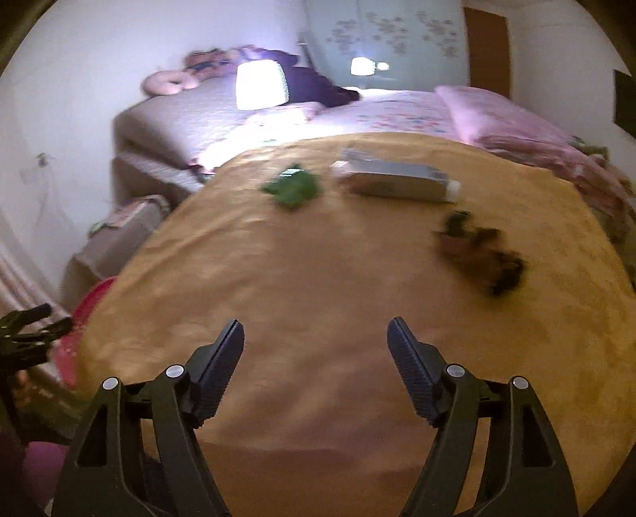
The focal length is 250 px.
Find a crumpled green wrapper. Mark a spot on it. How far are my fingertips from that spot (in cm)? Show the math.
Where the fingertips would meet: pixel (318, 328), depth: about 12.9 cm
Crumpled green wrapper: pixel (294, 188), depth: about 24.0 cm
Ahead = object depth - fingertip depth = 24.0 - 12.9 = 11.1 cm
Right of the fingertips: about -2.3 cm
Down from the fingertips: about -11.0 cm
Total distance = sqrt(ahead^2 + right^2 + down^2) = sqrt(11.1^2 + (-2.3)^2 + (-11.0)^2) = 15.8 cm
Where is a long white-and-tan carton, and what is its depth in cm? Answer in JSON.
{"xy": [397, 178], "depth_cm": 21.2}
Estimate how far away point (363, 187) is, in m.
0.232
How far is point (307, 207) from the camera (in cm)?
23.7
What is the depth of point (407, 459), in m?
0.084
